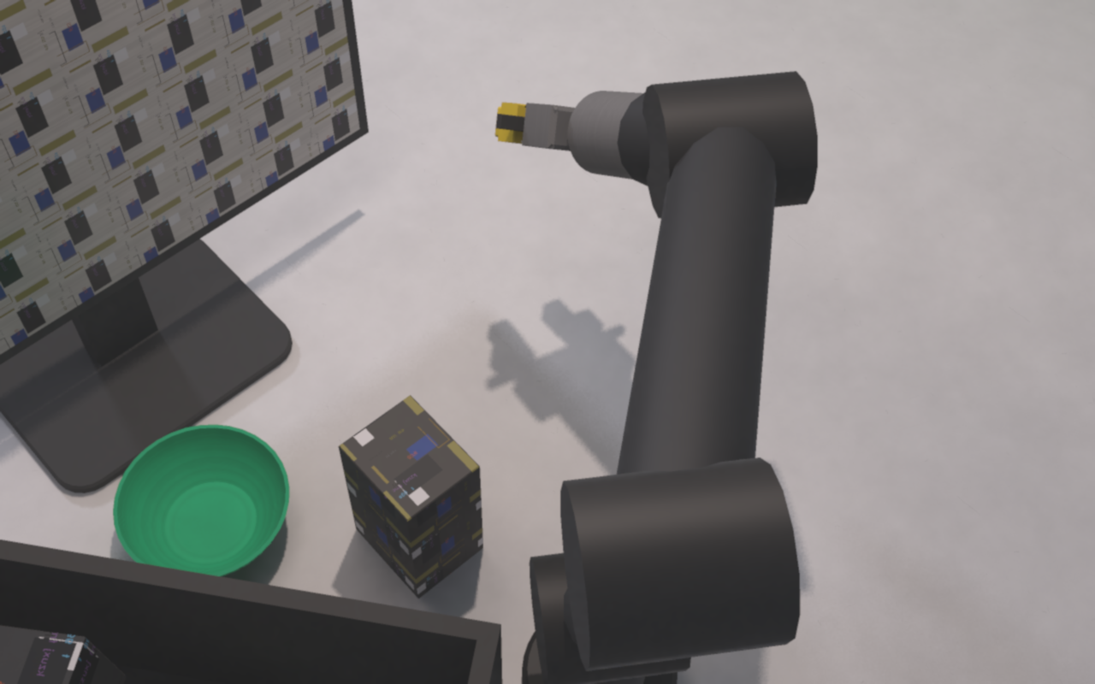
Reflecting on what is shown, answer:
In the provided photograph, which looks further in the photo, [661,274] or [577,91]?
[577,91]

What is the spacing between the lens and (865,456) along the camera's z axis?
3.643ft

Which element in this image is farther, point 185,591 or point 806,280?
point 806,280

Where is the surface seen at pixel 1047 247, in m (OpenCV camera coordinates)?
(0.446, -0.084, 1.233)

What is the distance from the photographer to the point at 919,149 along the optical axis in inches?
51.01

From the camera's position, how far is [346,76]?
3.598 feet

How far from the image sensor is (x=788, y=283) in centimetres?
120.6

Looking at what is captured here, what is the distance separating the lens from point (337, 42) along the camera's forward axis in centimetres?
106.3

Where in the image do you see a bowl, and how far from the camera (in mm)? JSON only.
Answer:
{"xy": [202, 500], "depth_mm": 1072}

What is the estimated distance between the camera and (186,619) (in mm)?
896

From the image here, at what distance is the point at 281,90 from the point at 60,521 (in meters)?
0.37

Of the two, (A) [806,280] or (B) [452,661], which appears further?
(A) [806,280]

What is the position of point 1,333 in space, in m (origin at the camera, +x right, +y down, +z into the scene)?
(-0.399, -0.006, 1.009)

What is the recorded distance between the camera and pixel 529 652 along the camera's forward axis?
3.206ft

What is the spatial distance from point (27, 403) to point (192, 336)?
13.9 cm

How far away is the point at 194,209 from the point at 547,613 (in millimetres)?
446

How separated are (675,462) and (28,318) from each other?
598mm

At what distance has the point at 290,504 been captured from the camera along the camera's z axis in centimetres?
107.6
